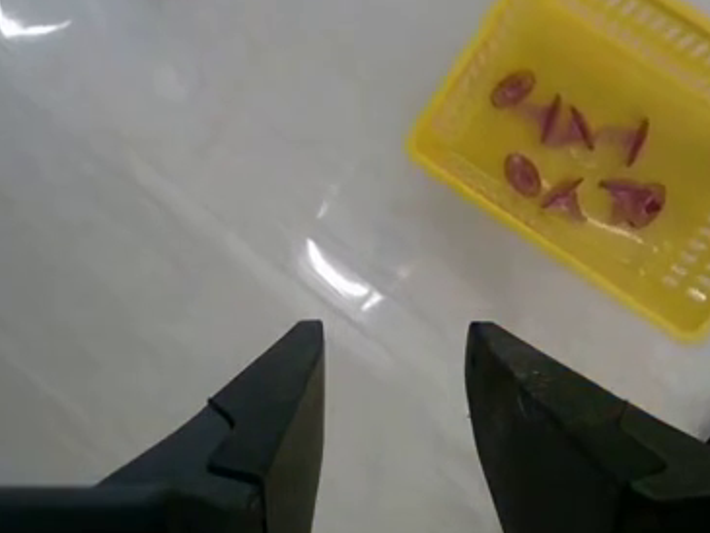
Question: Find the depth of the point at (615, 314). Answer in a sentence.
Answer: The point at (615, 314) sits about 33.0 centimeters away.

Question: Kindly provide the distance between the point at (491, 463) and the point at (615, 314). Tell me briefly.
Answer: About 26.0 centimeters, straight-line.

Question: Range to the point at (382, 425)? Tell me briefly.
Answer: Roughly 35.6 centimeters.

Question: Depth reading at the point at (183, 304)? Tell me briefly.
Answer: Depth: 36.7 centimeters.

